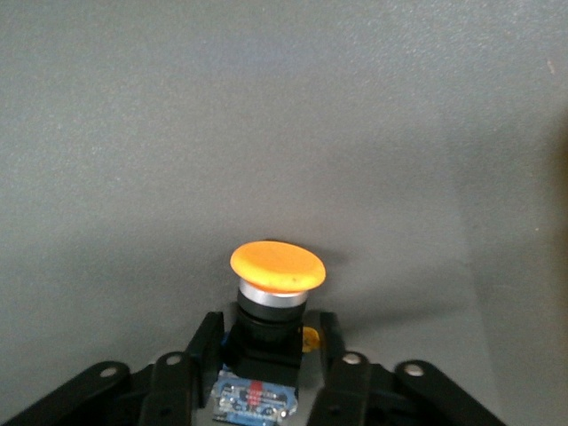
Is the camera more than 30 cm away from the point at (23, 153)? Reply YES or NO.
NO
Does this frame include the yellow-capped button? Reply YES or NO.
YES
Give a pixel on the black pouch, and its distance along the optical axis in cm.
Not in the image
